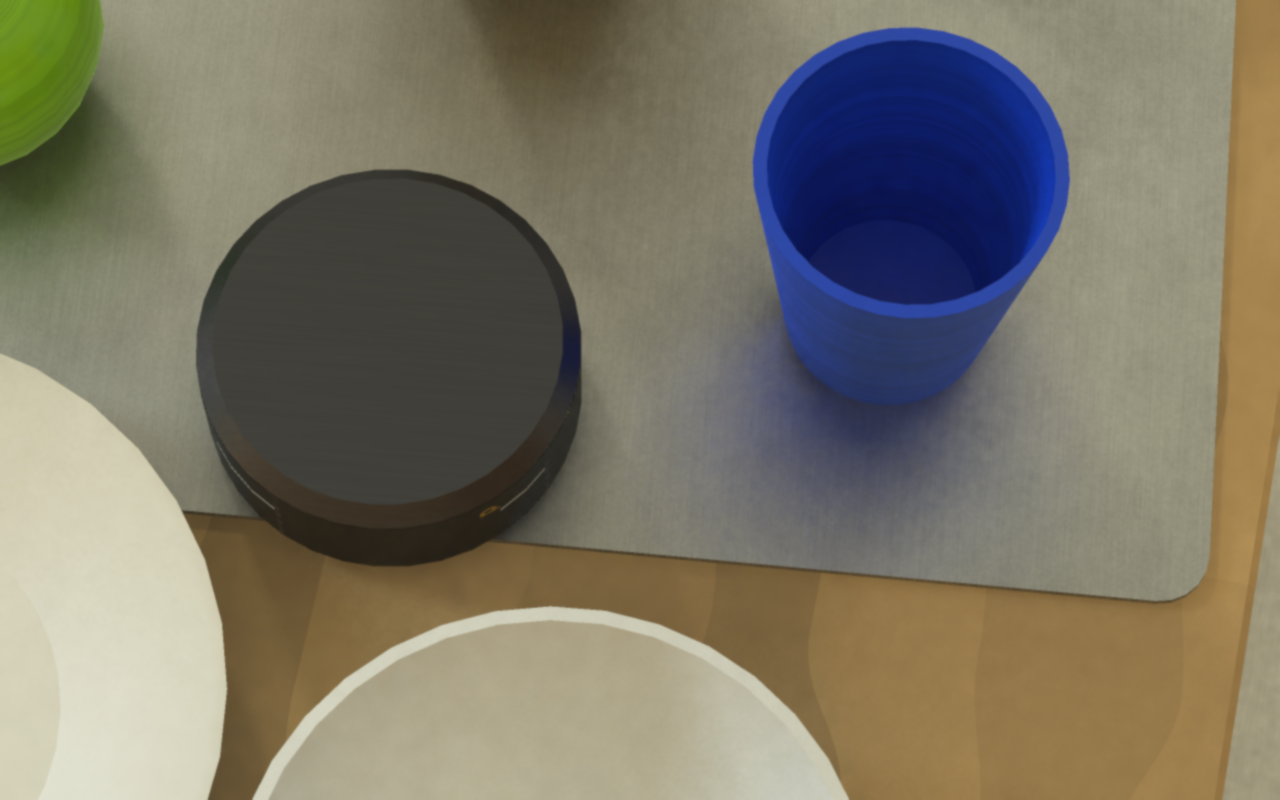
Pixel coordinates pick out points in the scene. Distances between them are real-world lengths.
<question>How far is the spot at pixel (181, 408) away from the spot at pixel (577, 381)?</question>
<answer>About 9.5cm.</answer>
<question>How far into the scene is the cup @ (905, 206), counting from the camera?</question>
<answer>About 92.6cm.</answer>
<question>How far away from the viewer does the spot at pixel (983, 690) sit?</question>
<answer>About 89.9cm.</answer>
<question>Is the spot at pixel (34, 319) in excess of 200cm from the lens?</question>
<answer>No.</answer>
